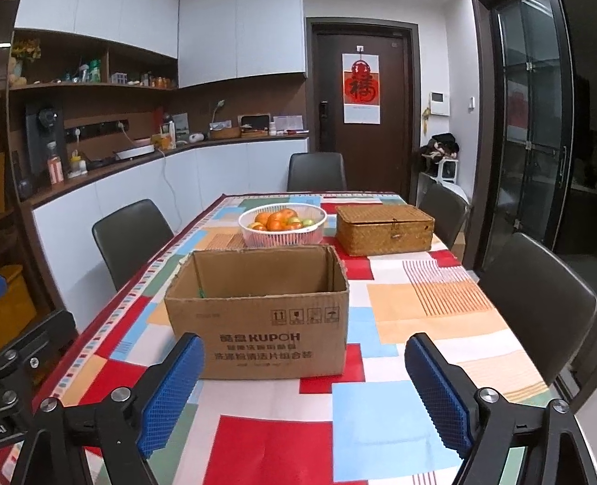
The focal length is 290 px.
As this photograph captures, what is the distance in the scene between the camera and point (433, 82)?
2.042m

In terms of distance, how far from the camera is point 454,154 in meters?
2.048

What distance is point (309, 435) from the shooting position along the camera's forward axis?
30.1 cm

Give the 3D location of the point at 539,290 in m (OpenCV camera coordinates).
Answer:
(0.556, 0.103, 0.479)

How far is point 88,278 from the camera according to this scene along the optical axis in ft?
3.323

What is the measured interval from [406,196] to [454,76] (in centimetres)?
124.8

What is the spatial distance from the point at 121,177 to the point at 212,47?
4.340ft

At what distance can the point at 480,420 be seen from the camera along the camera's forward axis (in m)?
0.061

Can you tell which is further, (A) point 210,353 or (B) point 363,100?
(B) point 363,100

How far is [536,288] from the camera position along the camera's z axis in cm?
49.0

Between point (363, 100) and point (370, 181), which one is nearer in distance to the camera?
point (363, 100)

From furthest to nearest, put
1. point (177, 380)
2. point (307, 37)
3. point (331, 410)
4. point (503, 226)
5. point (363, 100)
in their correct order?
point (363, 100) > point (307, 37) > point (503, 226) > point (331, 410) > point (177, 380)

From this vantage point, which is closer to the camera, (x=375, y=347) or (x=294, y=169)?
(x=375, y=347)

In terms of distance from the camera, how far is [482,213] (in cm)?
183.5

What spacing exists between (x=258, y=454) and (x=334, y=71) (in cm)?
270.7

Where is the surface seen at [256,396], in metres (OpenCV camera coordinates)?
(-0.061, 0.219, 0.363)

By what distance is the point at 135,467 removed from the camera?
46 millimetres

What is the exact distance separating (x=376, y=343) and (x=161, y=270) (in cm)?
57.5

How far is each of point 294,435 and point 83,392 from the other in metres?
0.358

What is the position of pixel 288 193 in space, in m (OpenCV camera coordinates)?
(-0.050, -0.240, 1.393)

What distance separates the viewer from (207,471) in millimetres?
249

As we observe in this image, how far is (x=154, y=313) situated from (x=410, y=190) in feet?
8.060

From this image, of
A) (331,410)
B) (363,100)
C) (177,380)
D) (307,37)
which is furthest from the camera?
(363,100)
